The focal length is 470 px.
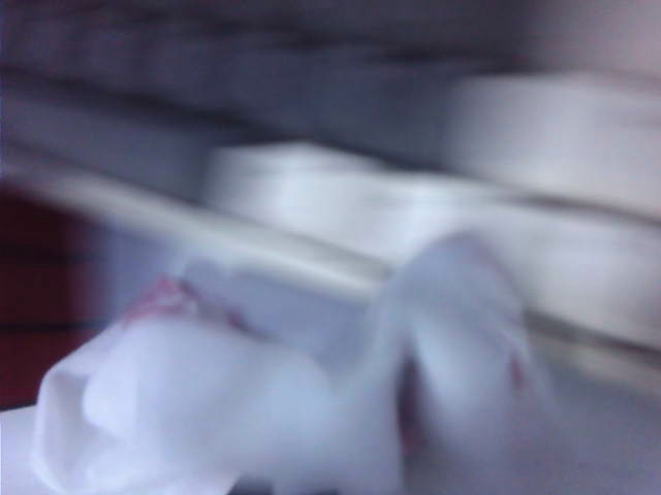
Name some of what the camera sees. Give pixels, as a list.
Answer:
- wipe [208, 403]

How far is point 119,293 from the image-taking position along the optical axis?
0.141 m
